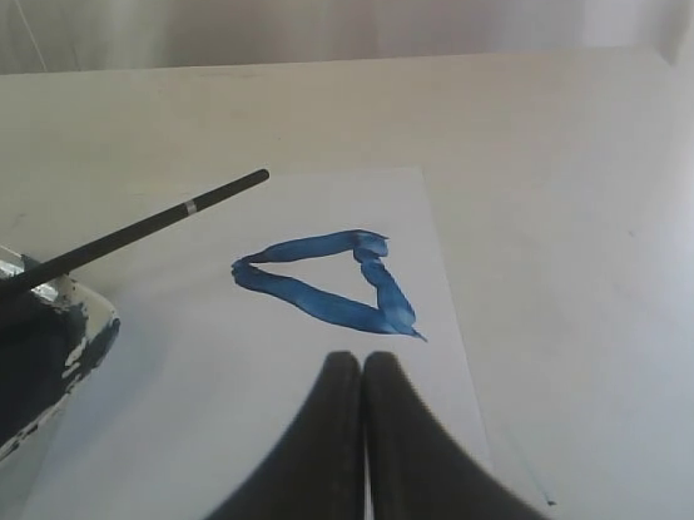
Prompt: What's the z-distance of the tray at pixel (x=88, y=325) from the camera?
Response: 13.8 in.

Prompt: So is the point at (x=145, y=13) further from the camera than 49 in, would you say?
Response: No.

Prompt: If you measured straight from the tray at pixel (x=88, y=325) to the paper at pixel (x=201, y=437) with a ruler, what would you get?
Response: 3.9 in.

